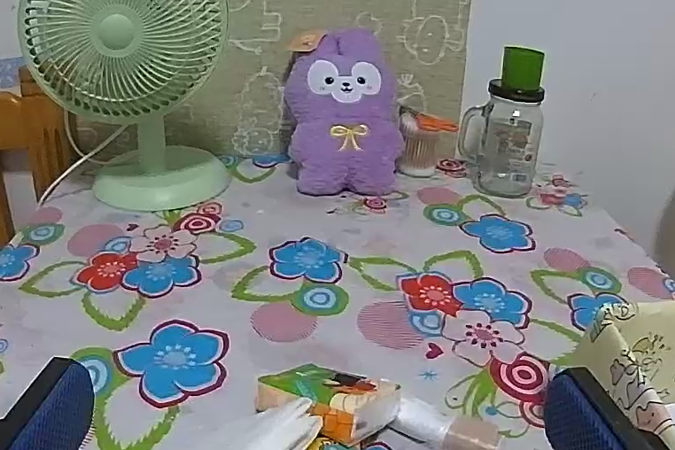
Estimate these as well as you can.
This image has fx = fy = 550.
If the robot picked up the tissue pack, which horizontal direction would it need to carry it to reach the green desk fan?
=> left
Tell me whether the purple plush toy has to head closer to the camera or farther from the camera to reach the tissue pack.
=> closer
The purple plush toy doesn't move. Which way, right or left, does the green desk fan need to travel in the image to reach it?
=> right
